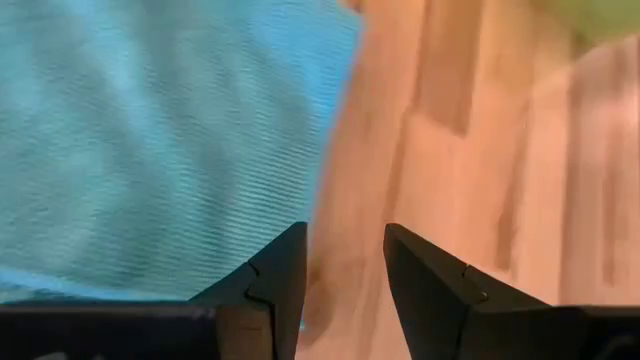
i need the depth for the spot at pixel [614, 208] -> 24.0 cm.
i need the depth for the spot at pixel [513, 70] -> 20.5 cm.
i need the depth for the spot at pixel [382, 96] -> 15.8 cm.
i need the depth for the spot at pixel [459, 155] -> 17.5 cm.
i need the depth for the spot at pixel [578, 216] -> 21.8 cm.
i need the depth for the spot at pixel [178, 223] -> 11.1 cm.
